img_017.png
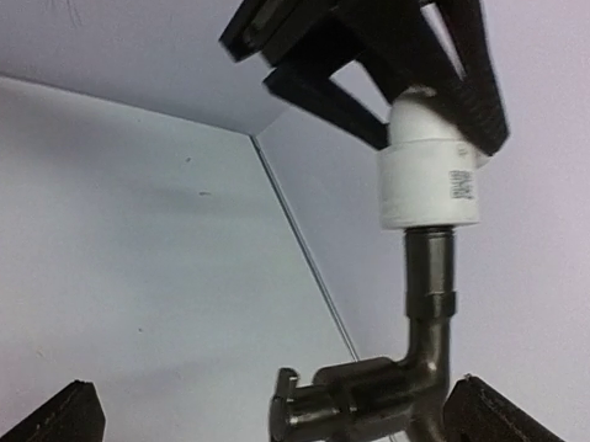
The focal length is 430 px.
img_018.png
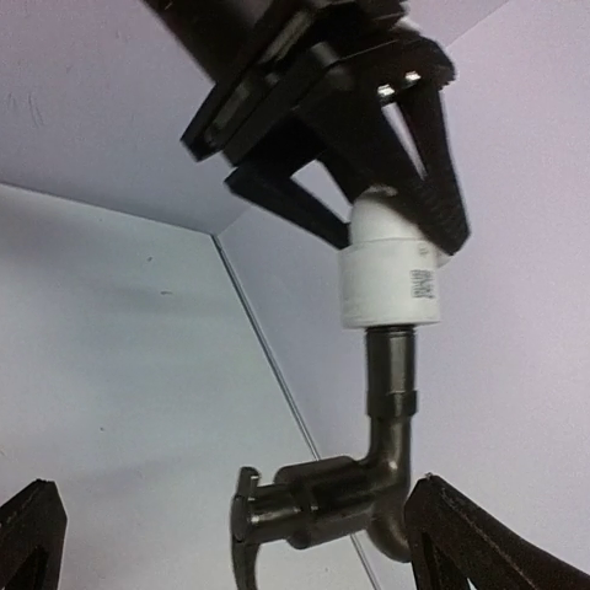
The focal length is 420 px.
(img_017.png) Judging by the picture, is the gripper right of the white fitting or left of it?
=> left
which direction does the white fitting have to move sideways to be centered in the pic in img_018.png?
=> left
